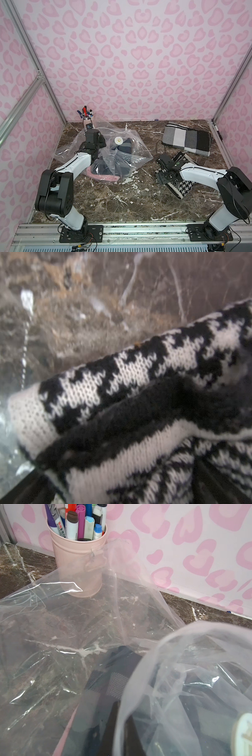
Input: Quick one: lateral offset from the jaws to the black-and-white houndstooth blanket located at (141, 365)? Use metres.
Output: 0.008 m to the right
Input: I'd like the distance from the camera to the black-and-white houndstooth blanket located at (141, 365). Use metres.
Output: 0.066 m
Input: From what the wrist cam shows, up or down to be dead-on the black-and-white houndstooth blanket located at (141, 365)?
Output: up
